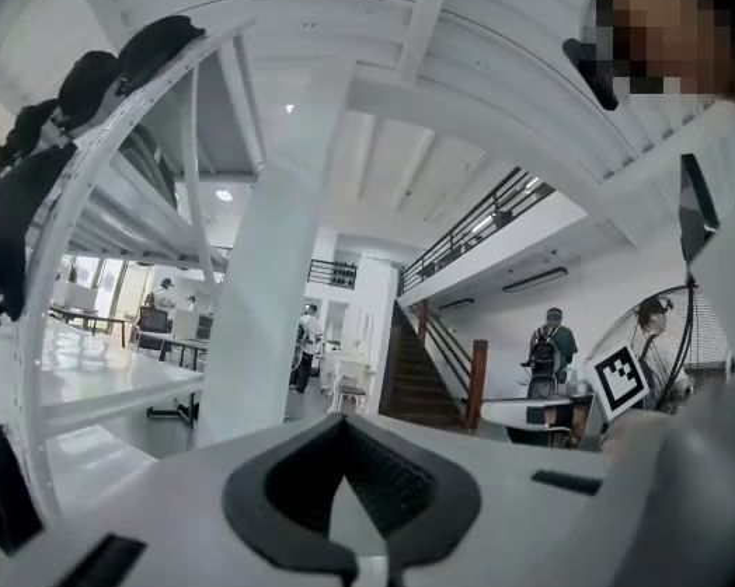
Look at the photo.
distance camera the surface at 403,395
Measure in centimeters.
It's about 299.4cm away.
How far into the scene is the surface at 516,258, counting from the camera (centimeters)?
That's 276.0cm.
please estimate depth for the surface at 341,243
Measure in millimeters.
7558mm or so.
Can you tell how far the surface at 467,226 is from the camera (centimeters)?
It's roughly 420.0cm from the lens.
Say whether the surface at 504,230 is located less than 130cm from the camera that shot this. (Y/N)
N.
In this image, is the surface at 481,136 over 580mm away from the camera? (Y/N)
Y.
